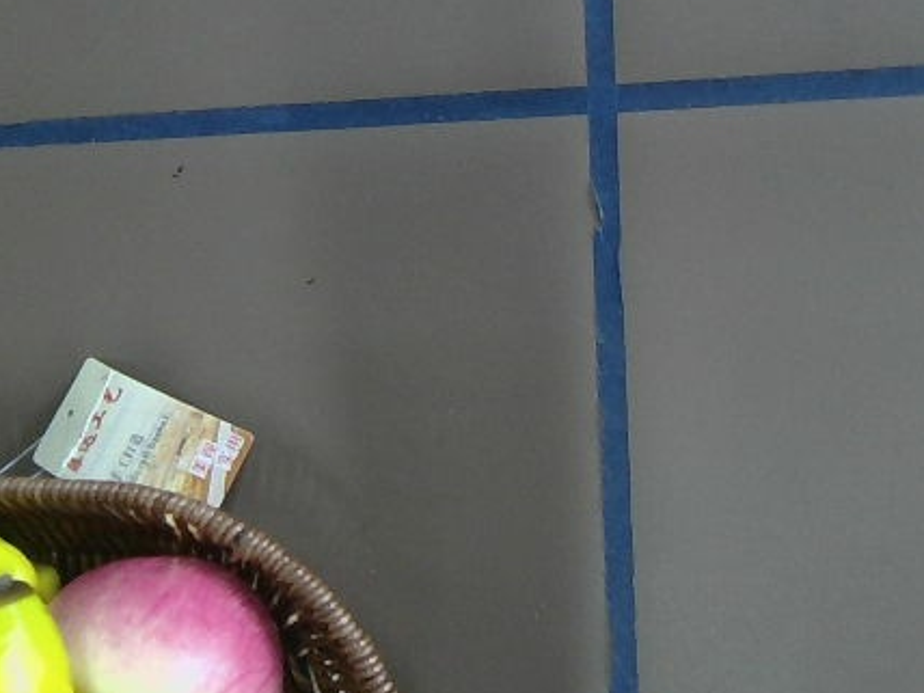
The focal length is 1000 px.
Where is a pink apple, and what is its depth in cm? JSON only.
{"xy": [171, 663], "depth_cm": 29.9}
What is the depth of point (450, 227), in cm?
36.0
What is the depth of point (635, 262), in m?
0.35
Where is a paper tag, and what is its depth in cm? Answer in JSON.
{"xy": [145, 439], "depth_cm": 36.5}
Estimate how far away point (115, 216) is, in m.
0.38
